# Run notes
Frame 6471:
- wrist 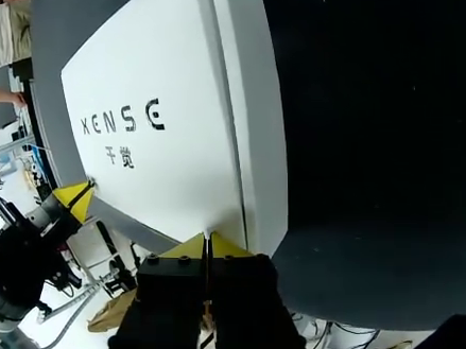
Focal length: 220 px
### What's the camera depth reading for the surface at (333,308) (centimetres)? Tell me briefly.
Close to 13.2 centimetres.

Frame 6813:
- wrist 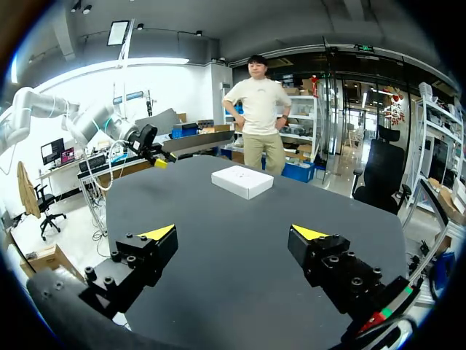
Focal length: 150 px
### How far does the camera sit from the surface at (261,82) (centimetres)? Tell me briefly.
Depth: 121.1 centimetres.

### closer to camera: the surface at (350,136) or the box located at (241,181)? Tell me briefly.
Looks like the box located at (241,181).

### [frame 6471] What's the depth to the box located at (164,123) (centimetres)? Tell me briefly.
Close to 9.1 centimetres.

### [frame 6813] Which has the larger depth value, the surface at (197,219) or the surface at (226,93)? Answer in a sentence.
The surface at (226,93), it's more distant.

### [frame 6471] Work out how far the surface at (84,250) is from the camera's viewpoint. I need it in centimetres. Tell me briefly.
259.8 centimetres from the camera.

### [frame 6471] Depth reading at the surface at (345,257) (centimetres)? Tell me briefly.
11.3 centimetres from the camera.

